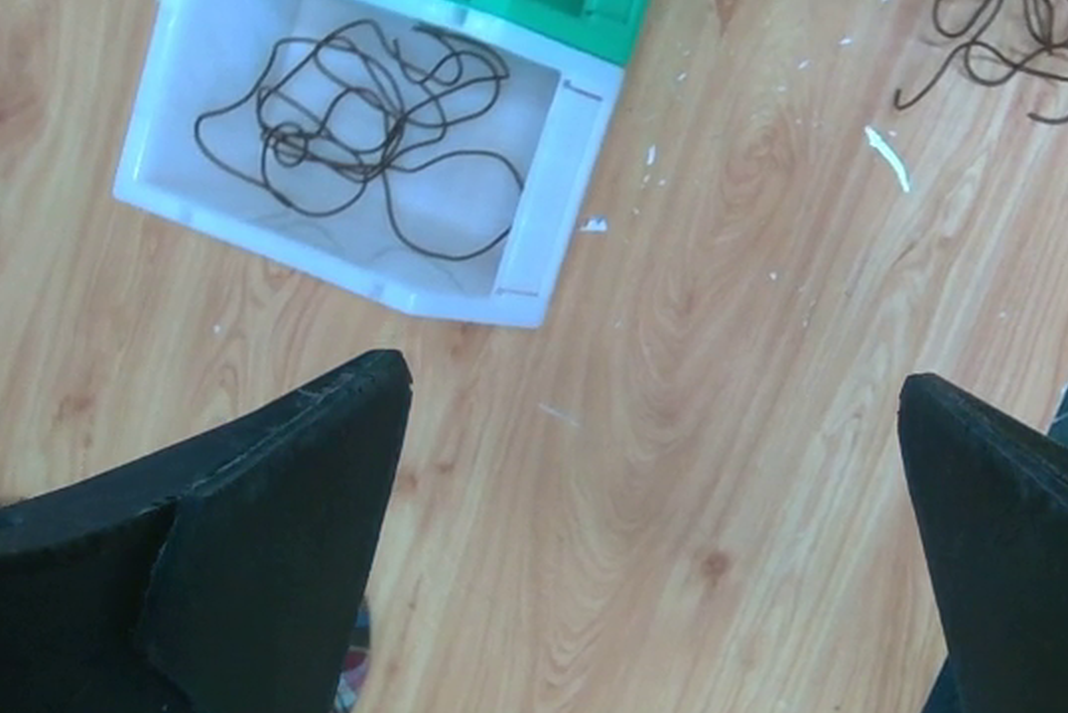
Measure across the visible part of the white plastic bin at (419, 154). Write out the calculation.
Actual span ≈ 18.6 cm
Edges: (145, 61), (578, 208)
Span in the image = √((578 - 145)² + (208 - 61)²) = 457 px
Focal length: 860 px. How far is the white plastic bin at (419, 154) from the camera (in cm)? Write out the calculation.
Depth = focal length × actual span / span in the image = 860 × 18.6 / 457 = 35.0 cm
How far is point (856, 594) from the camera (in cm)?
40.3
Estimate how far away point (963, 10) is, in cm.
37.1
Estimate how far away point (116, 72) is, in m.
0.43
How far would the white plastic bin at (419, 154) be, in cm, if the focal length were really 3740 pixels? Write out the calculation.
Depth = focal length × actual span / span in the image = 3740 × 18.6 / 457 = 152.2 cm
